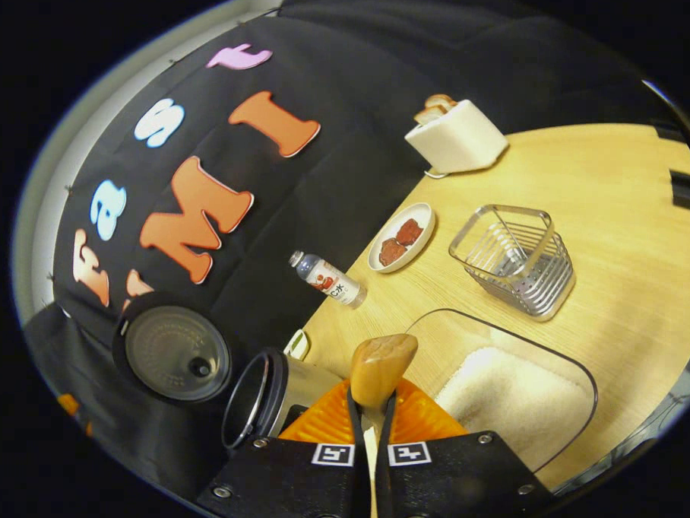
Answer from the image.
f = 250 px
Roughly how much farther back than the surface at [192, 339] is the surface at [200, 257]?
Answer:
34.5 centimetres.
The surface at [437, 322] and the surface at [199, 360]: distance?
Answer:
42.4 centimetres.
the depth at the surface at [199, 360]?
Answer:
35.3 centimetres.
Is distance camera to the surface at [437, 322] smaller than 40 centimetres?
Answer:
Yes.
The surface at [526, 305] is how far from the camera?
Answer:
18.2 centimetres.
